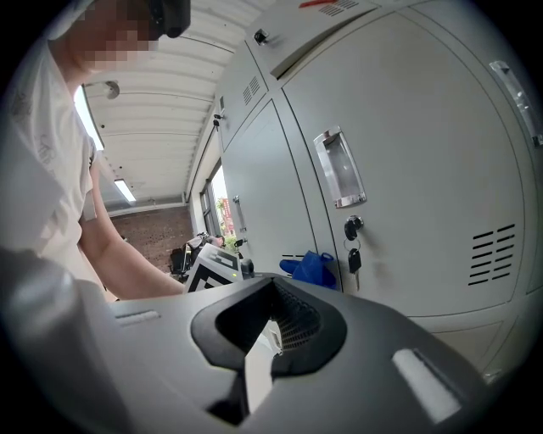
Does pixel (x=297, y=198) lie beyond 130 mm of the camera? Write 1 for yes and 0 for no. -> 1
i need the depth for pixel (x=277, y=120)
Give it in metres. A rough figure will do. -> About 0.21 m
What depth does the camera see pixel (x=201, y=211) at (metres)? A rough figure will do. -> About 3.66 m
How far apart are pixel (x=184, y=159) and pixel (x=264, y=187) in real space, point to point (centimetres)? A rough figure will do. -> About 300 cm
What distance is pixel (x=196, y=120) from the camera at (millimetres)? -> About 1550 mm
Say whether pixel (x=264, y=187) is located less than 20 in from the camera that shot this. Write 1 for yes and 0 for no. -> 1
